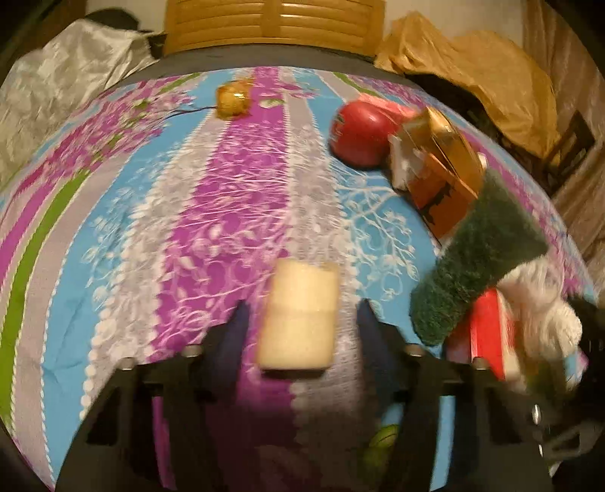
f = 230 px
Depth ordering question: pixel 389,101 in front of the floral bedsheet at 151,226 relative to the camera? True or false? false
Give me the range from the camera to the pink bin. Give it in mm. not in this picture
Measured from the camera, is pixel 439,245 farther than the cream block? True or false? true
